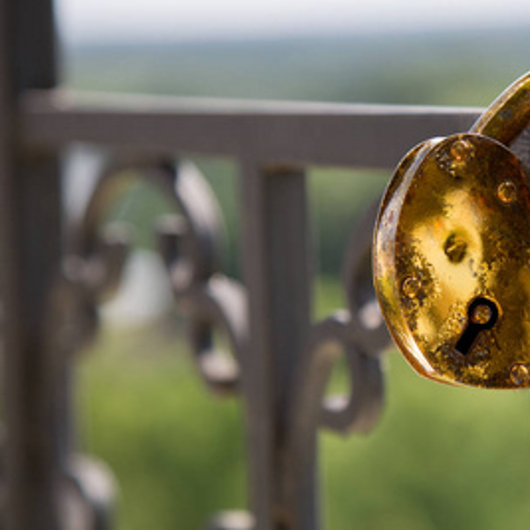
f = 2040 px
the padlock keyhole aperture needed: 0.7 centimetres.
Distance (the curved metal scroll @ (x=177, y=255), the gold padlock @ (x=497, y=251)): 37.3 centimetres.
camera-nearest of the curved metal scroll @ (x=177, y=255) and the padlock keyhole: The padlock keyhole.
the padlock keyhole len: 1.6 centimetres.
